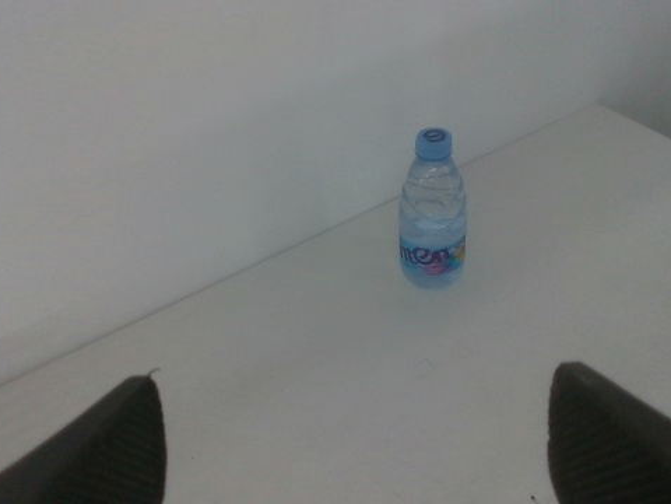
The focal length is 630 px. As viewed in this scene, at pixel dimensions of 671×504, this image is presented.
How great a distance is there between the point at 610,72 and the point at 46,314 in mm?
751

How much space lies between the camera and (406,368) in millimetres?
568

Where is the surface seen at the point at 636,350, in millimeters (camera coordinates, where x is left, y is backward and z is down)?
(-265, -555, 87)

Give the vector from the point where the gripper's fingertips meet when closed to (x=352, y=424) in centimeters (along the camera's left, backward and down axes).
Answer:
(-0.9, -41.4, 11.6)

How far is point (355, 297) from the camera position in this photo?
25.27 inches

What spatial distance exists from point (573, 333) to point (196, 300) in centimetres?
37.5

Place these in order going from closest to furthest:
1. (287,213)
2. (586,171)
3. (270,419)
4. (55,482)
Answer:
(55,482), (270,419), (287,213), (586,171)

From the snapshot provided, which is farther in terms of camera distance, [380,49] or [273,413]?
[380,49]

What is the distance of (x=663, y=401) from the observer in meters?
0.515

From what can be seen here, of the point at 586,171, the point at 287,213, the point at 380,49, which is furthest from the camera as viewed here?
the point at 586,171

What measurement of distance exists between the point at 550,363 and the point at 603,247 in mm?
169

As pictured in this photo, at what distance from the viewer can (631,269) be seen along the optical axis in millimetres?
627

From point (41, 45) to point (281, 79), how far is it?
203 mm

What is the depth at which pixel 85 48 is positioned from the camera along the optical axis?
18.72 inches

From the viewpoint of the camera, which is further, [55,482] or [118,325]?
[118,325]

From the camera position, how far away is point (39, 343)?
0.601m

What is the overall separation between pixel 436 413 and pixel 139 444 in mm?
456

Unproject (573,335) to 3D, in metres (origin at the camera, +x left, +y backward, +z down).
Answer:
(-0.217, -0.575, 0.076)

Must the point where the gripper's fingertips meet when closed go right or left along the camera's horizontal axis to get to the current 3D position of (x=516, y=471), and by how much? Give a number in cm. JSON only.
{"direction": "right", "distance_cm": 13.4}

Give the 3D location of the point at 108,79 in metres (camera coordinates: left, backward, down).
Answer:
(0.177, -0.498, -0.134)

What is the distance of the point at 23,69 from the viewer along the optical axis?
460mm

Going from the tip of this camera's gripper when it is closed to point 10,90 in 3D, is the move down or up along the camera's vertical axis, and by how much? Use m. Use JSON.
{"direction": "up", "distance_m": 0.146}

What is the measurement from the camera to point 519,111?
0.795 metres

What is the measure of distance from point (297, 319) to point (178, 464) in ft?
0.575

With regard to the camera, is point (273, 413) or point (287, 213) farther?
point (287, 213)

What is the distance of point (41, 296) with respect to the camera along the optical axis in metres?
0.573

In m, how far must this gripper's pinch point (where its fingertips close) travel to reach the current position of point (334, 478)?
0.408
